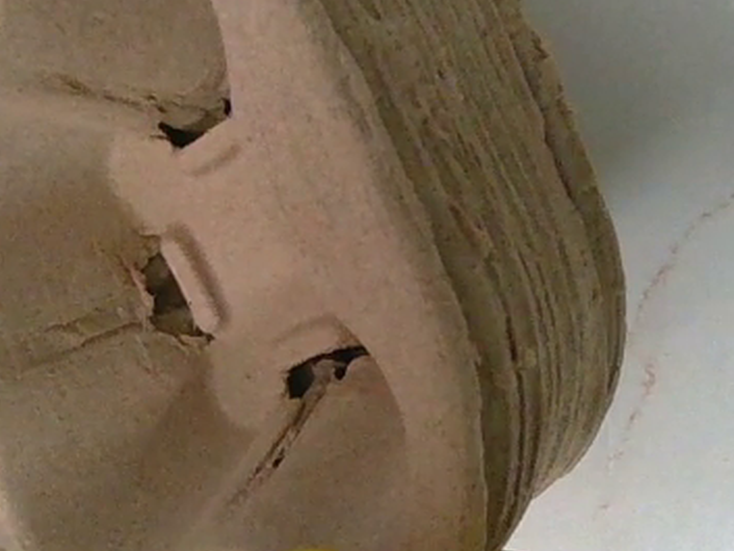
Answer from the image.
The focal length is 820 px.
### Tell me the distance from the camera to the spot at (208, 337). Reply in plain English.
156 millimetres from the camera.

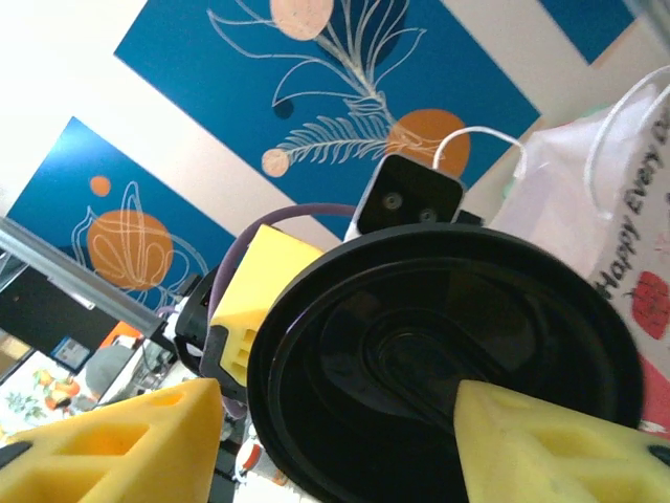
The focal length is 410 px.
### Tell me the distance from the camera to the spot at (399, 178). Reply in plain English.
190 millimetres from the camera.

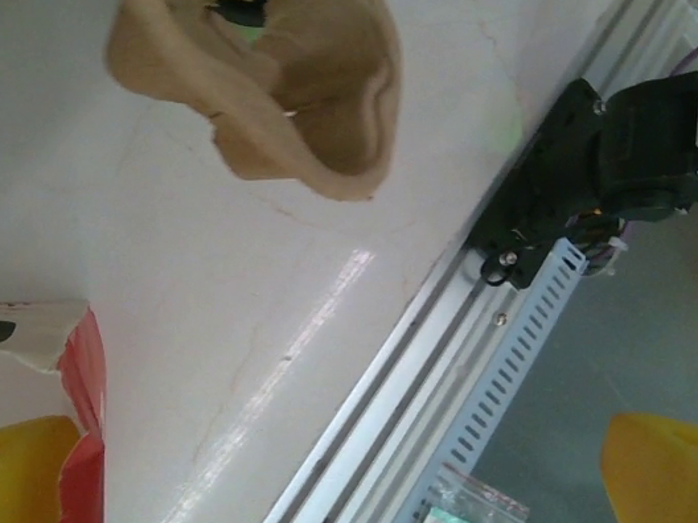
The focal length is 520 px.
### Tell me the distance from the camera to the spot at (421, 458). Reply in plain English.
401 millimetres from the camera.

